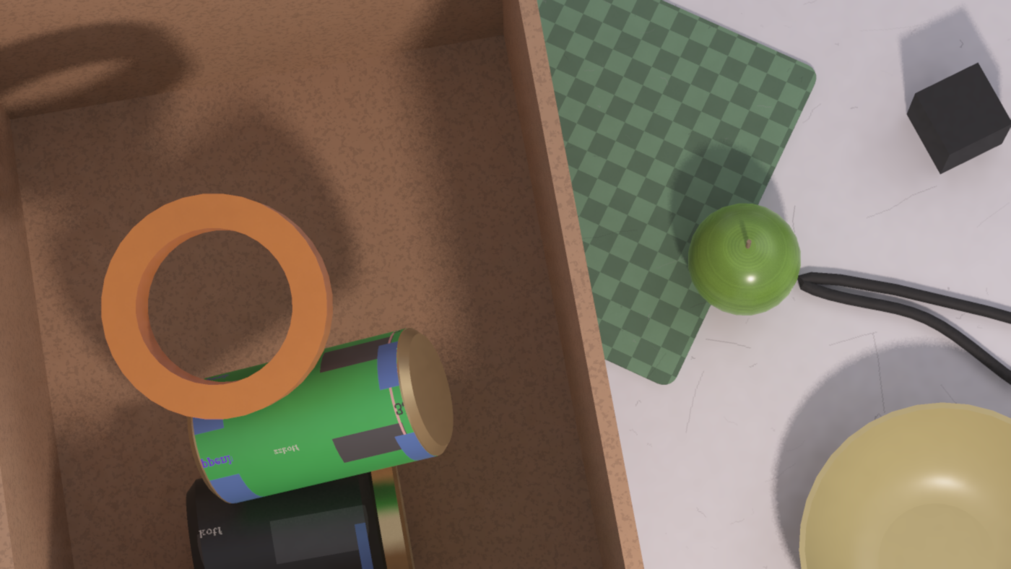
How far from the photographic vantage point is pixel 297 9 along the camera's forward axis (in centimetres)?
159.0

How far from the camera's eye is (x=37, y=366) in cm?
161.6

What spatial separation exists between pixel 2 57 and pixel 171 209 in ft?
0.628

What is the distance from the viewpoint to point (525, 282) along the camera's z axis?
1.657 m

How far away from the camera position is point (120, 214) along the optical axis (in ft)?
5.474

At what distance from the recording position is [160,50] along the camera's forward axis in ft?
5.295

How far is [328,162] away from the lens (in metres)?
1.674

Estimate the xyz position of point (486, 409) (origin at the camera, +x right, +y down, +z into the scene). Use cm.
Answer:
(-1.1, 6.9, 164.0)

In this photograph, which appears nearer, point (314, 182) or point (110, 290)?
point (110, 290)

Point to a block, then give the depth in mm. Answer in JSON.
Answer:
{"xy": [959, 118], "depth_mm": 1641}

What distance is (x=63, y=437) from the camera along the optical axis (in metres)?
1.638

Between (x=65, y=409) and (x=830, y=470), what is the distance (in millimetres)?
419

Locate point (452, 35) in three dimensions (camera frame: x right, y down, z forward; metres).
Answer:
(-0.030, -0.140, 1.677)

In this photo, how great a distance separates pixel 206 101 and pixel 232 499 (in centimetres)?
26.9

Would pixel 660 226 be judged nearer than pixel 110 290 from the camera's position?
No

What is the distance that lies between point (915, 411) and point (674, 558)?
0.505 ft

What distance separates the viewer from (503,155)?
1.674 meters
